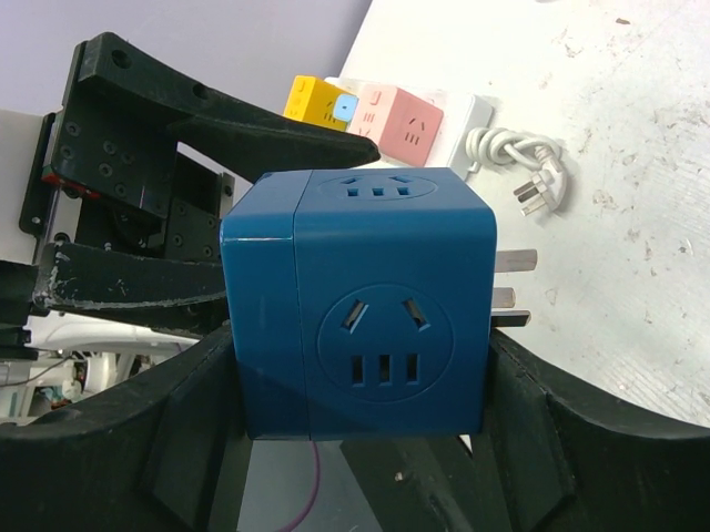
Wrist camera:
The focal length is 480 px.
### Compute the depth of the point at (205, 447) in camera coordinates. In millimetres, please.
95 millimetres

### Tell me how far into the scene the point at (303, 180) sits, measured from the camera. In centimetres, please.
13.5 centimetres

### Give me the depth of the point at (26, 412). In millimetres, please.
2655 millimetres

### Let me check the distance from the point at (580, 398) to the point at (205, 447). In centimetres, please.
7.1 centimetres

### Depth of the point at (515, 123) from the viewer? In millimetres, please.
422 millimetres

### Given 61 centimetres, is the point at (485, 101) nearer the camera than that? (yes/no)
Yes

